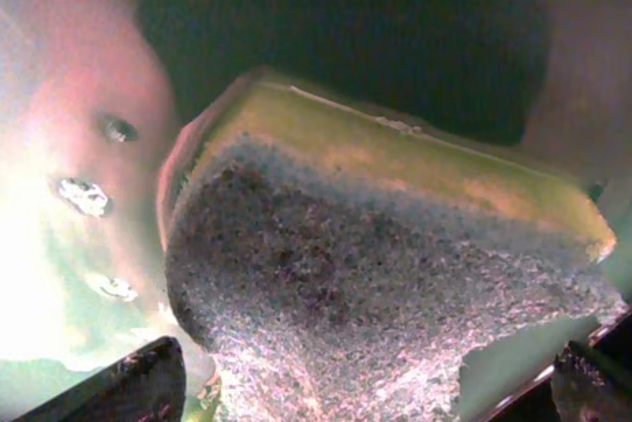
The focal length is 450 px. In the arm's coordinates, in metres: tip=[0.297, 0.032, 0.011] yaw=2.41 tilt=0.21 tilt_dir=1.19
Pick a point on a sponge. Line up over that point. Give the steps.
Sponge: pixel (339, 232)
Spot straight below the gripper: (365, 362)
Offset right in the picture ≈ -0.005 m
Offset up in the picture ≈ 0.046 m
Picture right, in the arm's axes = (cos(yaw), sin(yaw)) = (cos(2.41), sin(2.41)) = (-0.744, 0.668)
Picture up, in the arm's axes = (-sin(yaw), cos(yaw)) = (-0.668, -0.744)
Move = offset right * picture right + offset up * picture up = -0.005 * (-0.744, 0.668) + 0.046 * (-0.668, -0.744) = (-0.027, -0.038) m
Target = tip + move = (0.297, 0.032) + (-0.027, -0.038) = (0.270, -0.006) m
Distance to move = sqrt((-0.027)^2 + (-0.038)^2) = 0.047 m
Lined up to begin with (within 0.02 m)? 0.047 >= 0.02, so no
